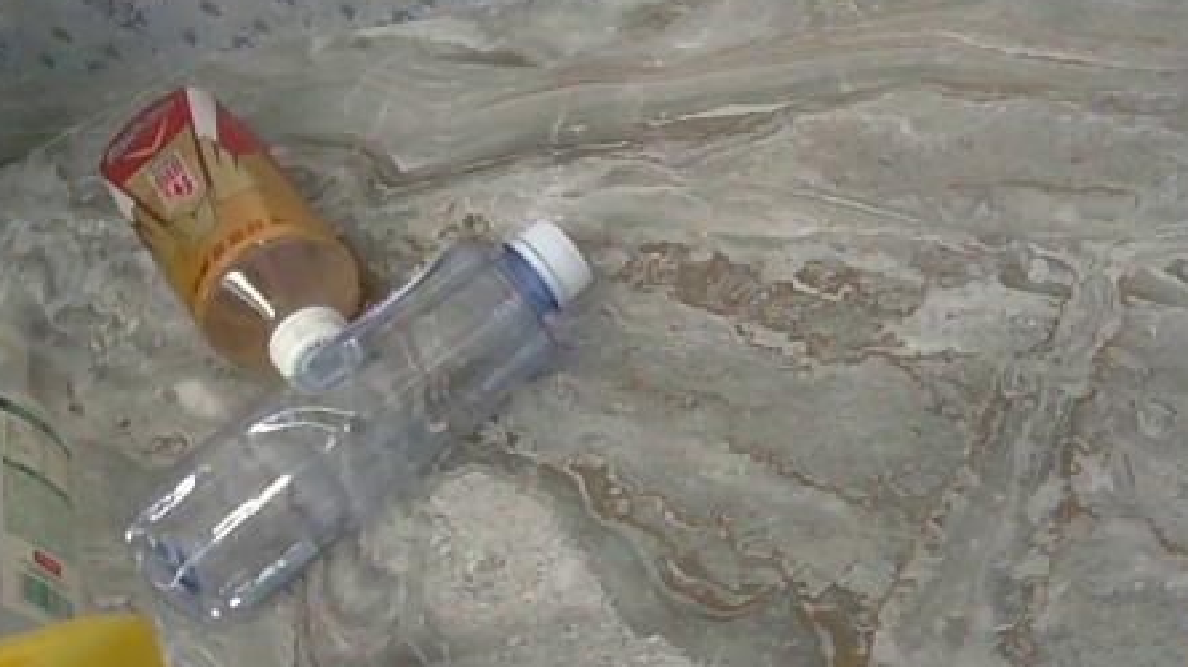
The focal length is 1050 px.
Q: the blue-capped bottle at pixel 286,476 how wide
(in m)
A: 0.056 metres
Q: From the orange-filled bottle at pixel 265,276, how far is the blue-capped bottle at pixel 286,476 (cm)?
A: 8.8 centimetres
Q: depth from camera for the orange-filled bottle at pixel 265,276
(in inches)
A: 15.7 inches
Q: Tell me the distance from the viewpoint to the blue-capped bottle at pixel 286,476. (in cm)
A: 34.9 centimetres
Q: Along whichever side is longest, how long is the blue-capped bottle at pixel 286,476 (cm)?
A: 18.0 centimetres
